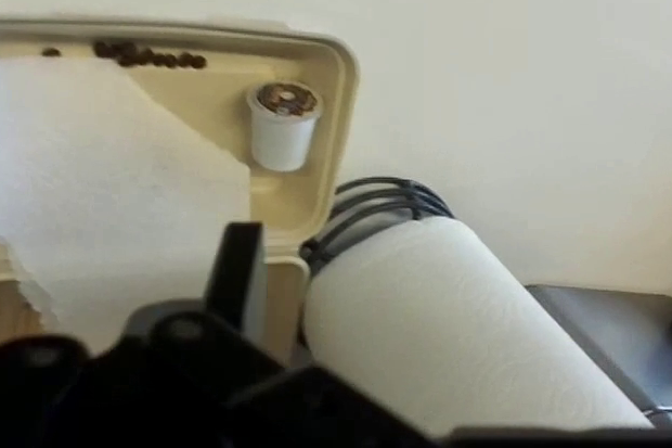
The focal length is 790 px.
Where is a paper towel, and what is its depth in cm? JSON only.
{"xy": [105, 191], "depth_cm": 52.3}
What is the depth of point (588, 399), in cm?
41.6
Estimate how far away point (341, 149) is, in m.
0.533
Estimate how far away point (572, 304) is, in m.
0.741
